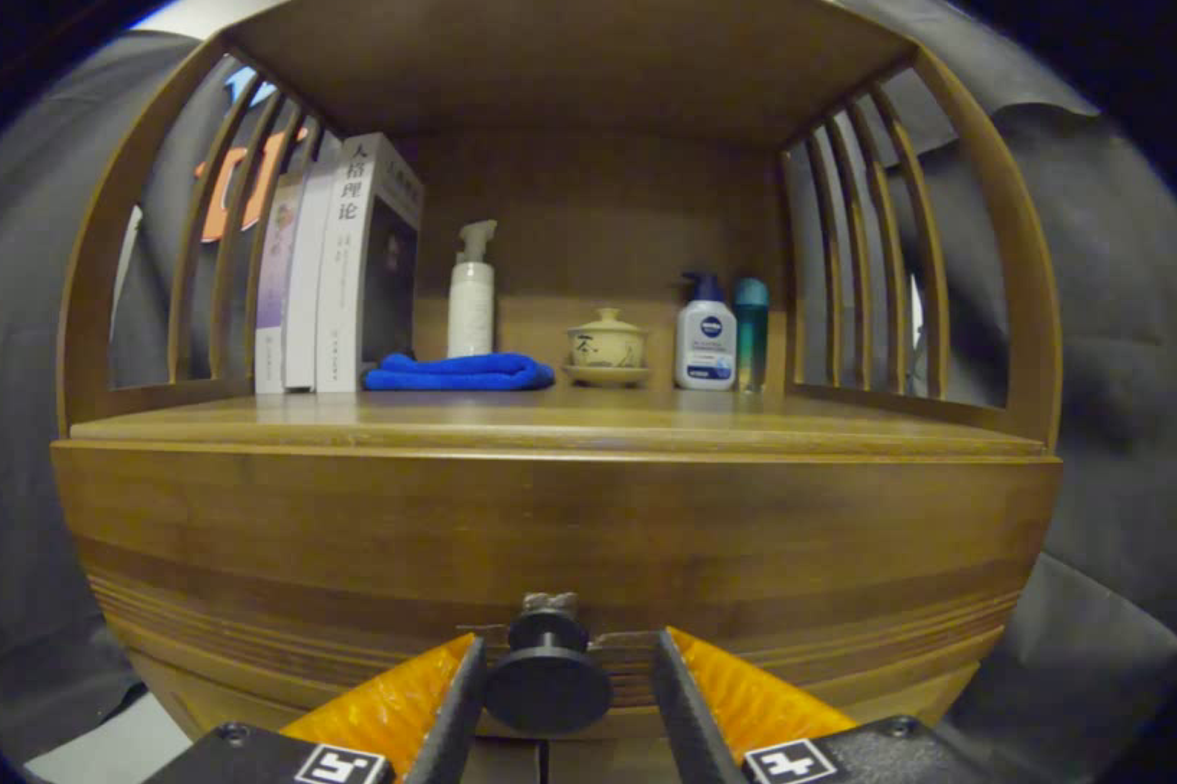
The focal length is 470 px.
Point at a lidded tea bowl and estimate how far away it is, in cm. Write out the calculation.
Location: (608, 346)
Edge pixels: (569, 348), (644, 348)
Apparent size = 644 - 569 = 75 px
Physical size ~ 6.8 cm
Distance from the camera = focal length * physical size / apparent size = 470 * 6.8 / 75 = 42.6 cm
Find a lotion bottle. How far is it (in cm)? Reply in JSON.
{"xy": [703, 336], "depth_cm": 43.8}
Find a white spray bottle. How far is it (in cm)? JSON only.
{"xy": [471, 294], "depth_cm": 41.8}
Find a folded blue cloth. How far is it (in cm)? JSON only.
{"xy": [458, 372], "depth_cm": 34.2}
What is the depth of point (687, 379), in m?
0.451
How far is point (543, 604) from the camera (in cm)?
13.8
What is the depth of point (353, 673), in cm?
14.9
